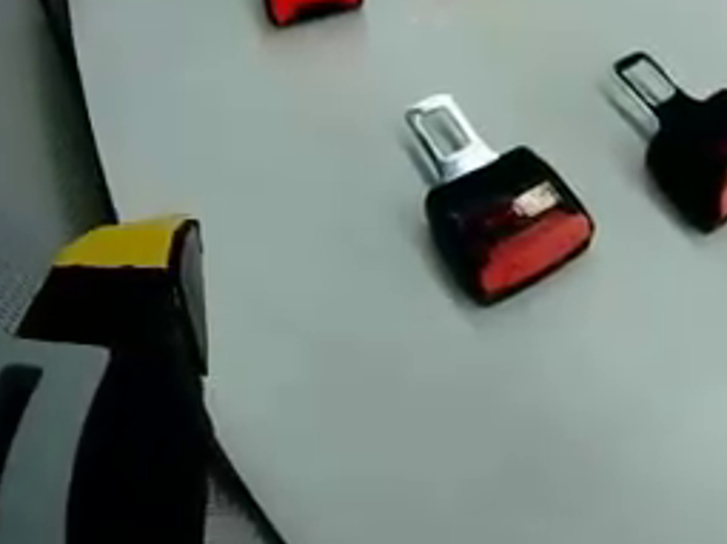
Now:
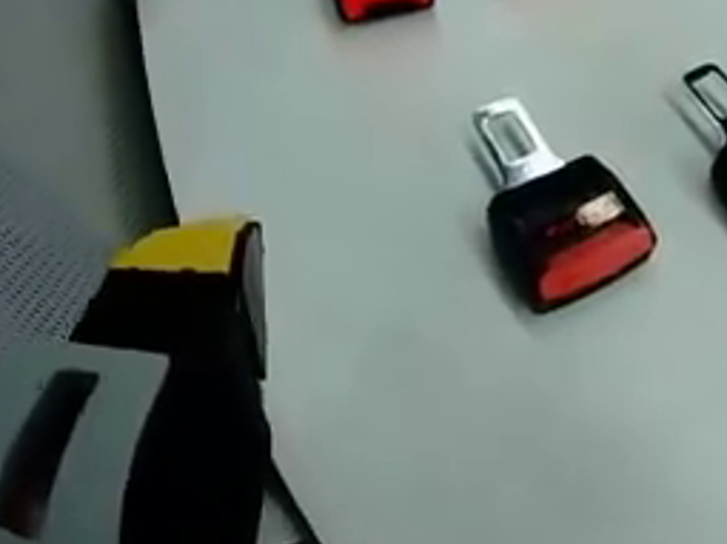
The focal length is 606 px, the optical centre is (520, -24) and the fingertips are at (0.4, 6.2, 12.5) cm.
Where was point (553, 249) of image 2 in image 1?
[492, 241]
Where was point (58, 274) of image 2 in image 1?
[2, 281]
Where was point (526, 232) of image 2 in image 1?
[463, 225]
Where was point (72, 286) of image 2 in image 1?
[17, 292]
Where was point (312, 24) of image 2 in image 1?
[241, 27]
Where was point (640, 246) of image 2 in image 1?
[578, 234]
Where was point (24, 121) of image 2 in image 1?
out of view
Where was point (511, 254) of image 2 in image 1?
[452, 248]
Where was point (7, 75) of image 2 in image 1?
out of view
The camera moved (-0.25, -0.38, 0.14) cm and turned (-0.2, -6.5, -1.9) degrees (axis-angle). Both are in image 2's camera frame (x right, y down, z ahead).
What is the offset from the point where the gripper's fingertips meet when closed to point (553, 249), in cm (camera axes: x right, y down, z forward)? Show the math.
Match in image 1: (492, 241)
Lens distortion: too large to triangulate
Depth ≈ 19.4 cm
Right of the camera ≈ 1.2 cm
Down from the camera ≈ 9.4 cm
Offset = (right, down, depth) - fingertips = (1.2, 9.4, 19.4) - (0.4, 6.2, 12.5) = (0.8, 3.2, 6.9) cm
Would the fingertips close on that exact spot? no
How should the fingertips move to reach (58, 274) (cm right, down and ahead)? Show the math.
Match in image 1: (2, 281)
Lens distortion: too large to triangulate
Depth ≈ 15.5 cm
Right of the camera ≈ -17.2 cm
Down from the camera ≈ 11.1 cm
Offset = (right, down, depth) - fingertips = (-17.2, 11.1, 15.5) - (0.4, 6.2, 12.5) = (-17.6, 4.9, 3.0) cm
Would the fingertips close on that exact spot? no
